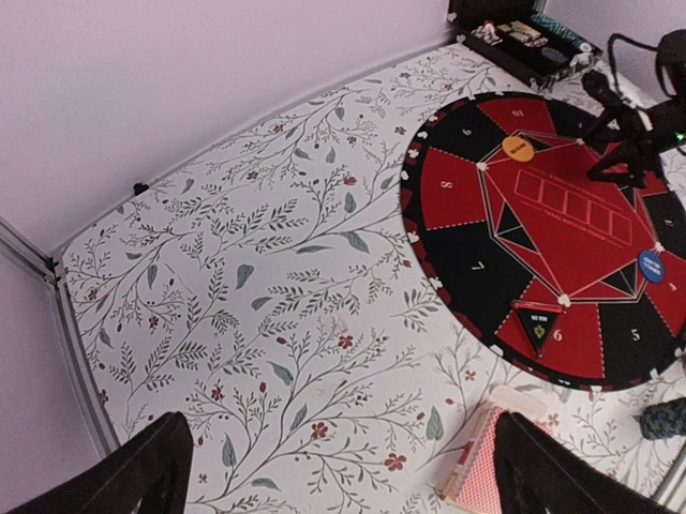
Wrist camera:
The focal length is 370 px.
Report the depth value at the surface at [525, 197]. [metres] 0.423 m
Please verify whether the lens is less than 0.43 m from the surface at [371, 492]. yes
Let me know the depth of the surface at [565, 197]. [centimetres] 42.2 cm
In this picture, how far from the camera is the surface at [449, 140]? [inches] 18.7 in
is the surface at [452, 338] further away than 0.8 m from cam no
